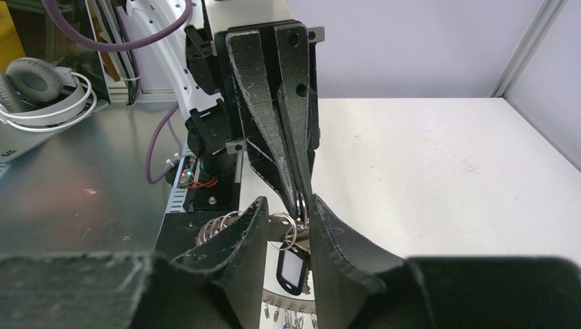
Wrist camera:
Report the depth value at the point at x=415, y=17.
69.5 centimetres
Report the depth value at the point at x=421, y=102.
77.4 centimetres
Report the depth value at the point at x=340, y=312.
6.3 centimetres
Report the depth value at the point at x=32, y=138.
60.8 centimetres
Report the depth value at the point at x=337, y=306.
6.5 centimetres
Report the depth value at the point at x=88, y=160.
59.9 centimetres
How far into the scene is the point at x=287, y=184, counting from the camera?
18.1 centimetres
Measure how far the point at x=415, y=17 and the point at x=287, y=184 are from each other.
69.6 centimetres
